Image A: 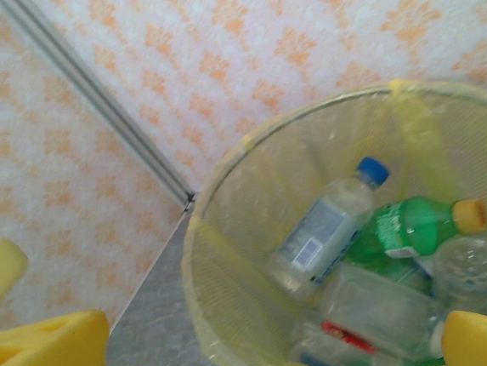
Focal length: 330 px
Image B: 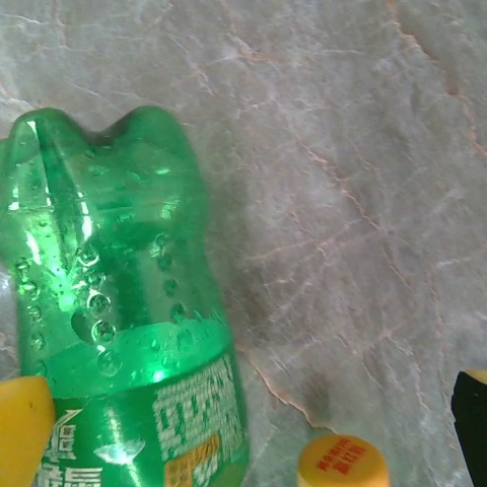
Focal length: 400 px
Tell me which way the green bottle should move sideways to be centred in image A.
left

